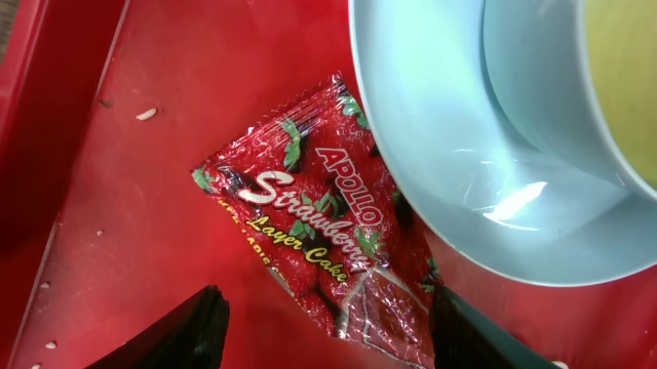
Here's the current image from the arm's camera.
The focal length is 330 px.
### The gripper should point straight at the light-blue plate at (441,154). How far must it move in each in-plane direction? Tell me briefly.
The move is 4.2 cm to the right and 2.9 cm up.

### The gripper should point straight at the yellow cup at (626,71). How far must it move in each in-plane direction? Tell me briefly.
The move is 7.0 cm to the right and 6.2 cm up.

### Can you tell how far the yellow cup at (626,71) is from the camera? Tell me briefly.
That's 7.7 cm.

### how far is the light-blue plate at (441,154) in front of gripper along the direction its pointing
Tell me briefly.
About 4.4 cm.

